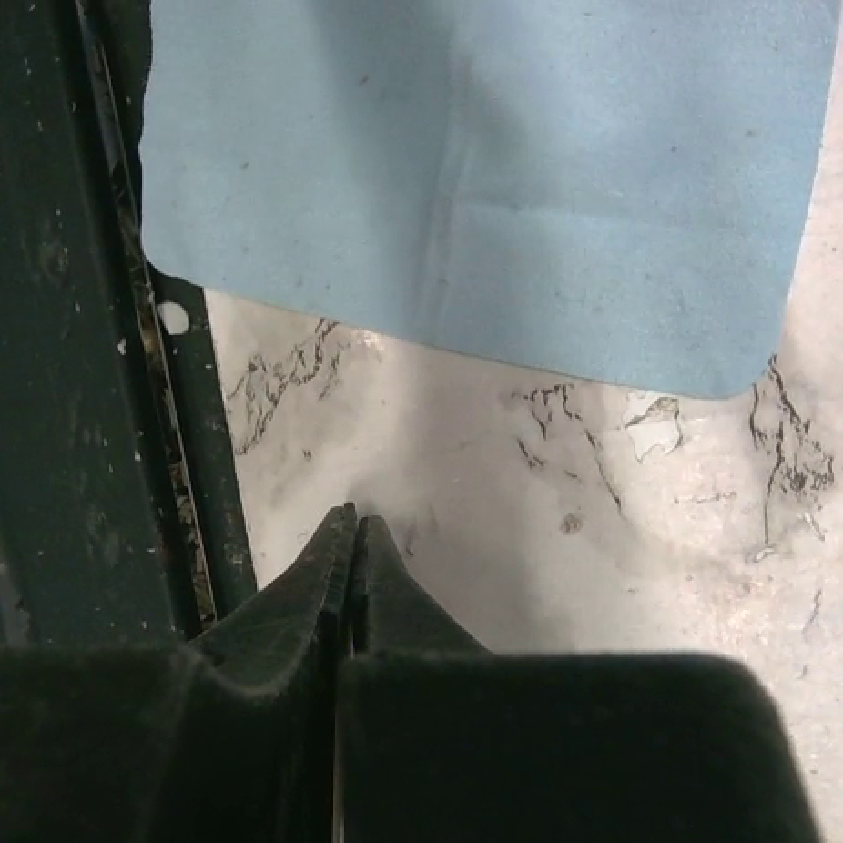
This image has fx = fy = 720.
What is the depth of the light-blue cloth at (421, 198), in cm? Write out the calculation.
Physical span: about 13.2 cm
Opposite edges: (144, 198), (809, 198)
Span in pixels = 809 - 144 = 665 px
Depth = focal length * physical span / span in pixels = 720 * 13.2 / 665 = 14.3 cm
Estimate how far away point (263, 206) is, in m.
0.149
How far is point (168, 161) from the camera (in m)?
0.153
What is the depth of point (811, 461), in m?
0.131
